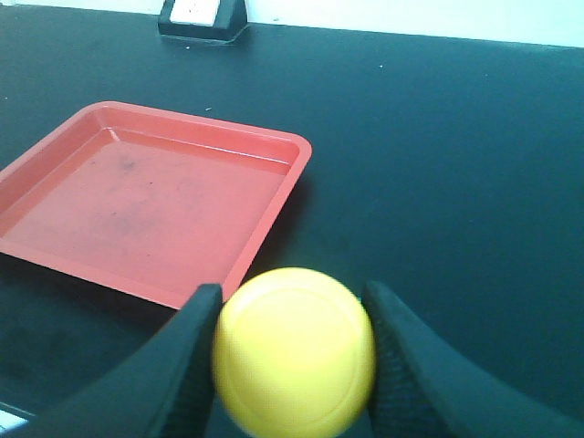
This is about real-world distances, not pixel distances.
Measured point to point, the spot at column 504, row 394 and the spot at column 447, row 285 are 363 millimeters apart.
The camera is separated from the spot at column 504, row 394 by 74 millimeters.
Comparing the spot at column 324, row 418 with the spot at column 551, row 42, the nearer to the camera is the spot at column 324, row 418.
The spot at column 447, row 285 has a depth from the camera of 417 millimeters.
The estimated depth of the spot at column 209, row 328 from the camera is 100 millimeters.
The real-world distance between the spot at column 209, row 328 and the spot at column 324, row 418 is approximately 30 millimeters.
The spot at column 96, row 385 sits 77 millimeters from the camera.
